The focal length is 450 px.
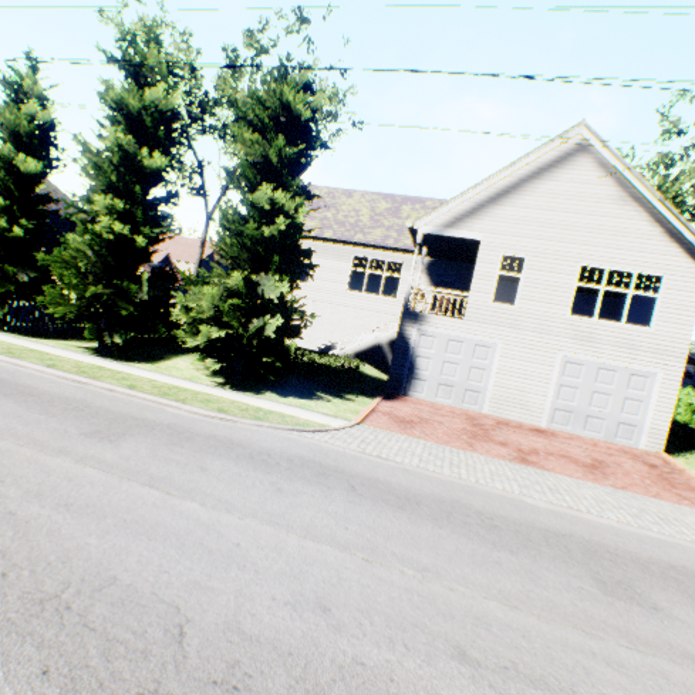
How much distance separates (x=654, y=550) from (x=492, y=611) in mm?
4675

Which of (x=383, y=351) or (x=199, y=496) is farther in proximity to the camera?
(x=383, y=351)

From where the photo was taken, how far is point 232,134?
33.3 metres

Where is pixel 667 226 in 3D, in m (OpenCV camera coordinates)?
(11.37, -4.28, 17.09)

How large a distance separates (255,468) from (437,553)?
3.25 m

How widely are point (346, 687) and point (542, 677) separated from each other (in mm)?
1787

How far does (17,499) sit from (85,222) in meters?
13.5

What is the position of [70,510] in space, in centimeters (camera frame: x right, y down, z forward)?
(-309, 182, 483)

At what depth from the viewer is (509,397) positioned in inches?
713

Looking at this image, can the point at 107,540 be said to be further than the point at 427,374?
No

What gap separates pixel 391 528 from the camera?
247 inches

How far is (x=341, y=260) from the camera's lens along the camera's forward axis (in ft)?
81.7

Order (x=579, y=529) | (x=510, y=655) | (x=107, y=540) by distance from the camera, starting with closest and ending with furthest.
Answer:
1. (x=510, y=655)
2. (x=107, y=540)
3. (x=579, y=529)

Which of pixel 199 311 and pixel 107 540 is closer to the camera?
pixel 107 540

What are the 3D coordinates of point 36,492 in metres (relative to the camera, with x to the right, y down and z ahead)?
(-3.65, 1.70, 5.07)

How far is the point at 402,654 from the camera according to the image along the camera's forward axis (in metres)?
3.74

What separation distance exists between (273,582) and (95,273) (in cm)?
1601

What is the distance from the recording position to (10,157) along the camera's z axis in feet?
57.7

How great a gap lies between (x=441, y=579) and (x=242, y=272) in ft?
35.8

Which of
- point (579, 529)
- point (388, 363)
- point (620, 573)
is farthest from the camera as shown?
point (388, 363)

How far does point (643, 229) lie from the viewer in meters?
17.3

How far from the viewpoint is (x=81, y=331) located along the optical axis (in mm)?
19450

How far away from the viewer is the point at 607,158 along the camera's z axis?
56.4ft
